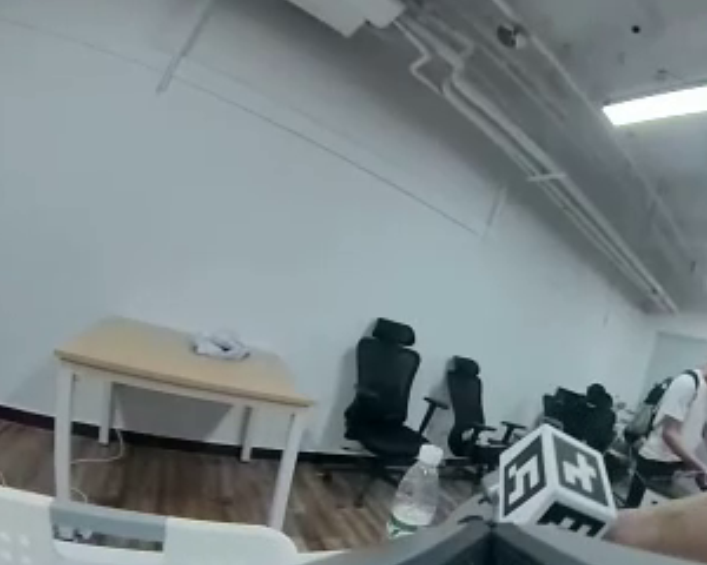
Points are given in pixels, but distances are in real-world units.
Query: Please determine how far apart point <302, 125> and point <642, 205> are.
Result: 360.4 centimetres.
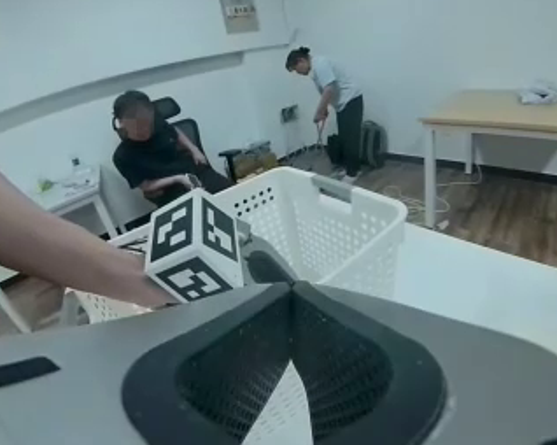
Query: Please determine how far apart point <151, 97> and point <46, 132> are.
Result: 103.9 centimetres.
